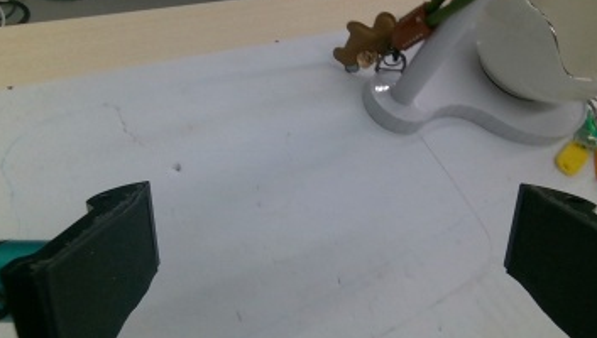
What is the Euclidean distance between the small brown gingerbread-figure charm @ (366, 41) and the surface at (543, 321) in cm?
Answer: 24.6 cm
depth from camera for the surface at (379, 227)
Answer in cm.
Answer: 25.7 cm
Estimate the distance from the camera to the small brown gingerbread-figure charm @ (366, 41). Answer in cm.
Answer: 30.5 cm
